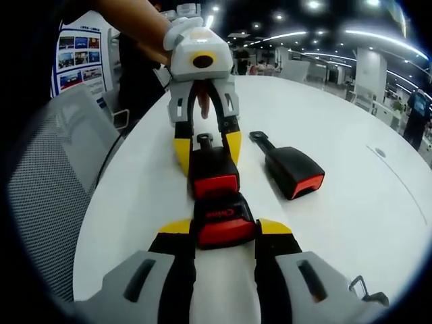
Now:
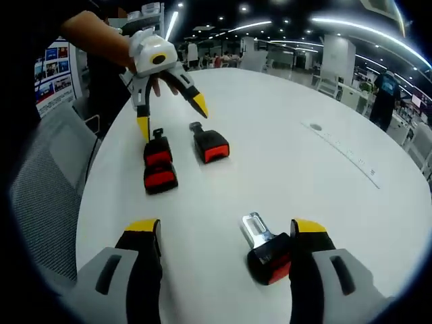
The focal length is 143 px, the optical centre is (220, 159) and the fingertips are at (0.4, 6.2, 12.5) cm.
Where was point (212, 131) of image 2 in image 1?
[294, 149]
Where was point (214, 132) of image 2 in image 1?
[300, 153]
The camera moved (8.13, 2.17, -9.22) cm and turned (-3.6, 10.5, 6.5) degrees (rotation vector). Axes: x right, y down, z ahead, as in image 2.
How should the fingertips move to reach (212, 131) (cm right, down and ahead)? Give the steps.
Same point in image 1: (294, 149)
Lens distortion: too large to triangulate
Depth ≈ 28.1 cm
Right of the camera = (x − centre x) × depth / focal length = (212 − 220) × 28.1 / 143 = -1.6 cm
Down from the camera = (y − centre y) × depth / focal length = (131 − 159) × 28.1 / 143 = -5.5 cm
Offset = (right, down, depth) − fingertips = (-1.6, -5.5, 28.1) − (0.4, 6.2, 12.5) = (-2.0, -11.7, 15.6) cm
Would the fingertips close on that exact spot? no
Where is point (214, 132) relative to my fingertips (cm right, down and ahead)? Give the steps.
Same point in image 1: (300, 153)
Lens distortion: too large to triangulate
Depth ≈ 27.3 cm
Right of the camera ≈ -1.0 cm
Down from the camera ≈ -5.2 cm
Offset = (right, down, depth) − fingertips = (-1.0, -5.2, 27.3) − (0.4, 6.2, 12.5) = (-1.4, -11.4, 14.8) cm
Would the fingertips close on that exact spot? no
